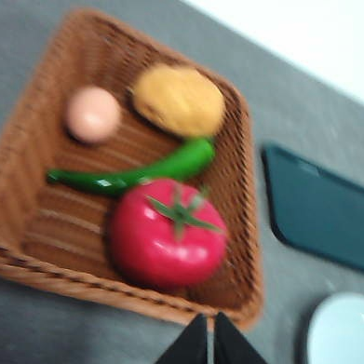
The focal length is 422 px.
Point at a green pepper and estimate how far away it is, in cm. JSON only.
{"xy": [134, 171], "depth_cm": 34.6}
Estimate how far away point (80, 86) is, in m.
0.395
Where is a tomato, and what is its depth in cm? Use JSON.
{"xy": [169, 234], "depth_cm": 27.4}
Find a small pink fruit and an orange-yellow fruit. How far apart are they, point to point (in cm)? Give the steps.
Small pink fruit: pixel (93, 114), depth ≈ 34.2 cm
Orange-yellow fruit: pixel (178, 99), depth ≈ 38.5 cm
Difference in the image plane ≈ 7.0 cm
Depth difference = 38.5 − 34.2 = 4.3 cm
Straight-line distance = √(difference in the image plane² + depth difference²) = √(7.0² + 4.3²) = 8.2 cm
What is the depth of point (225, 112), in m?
0.448
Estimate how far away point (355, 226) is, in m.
0.550
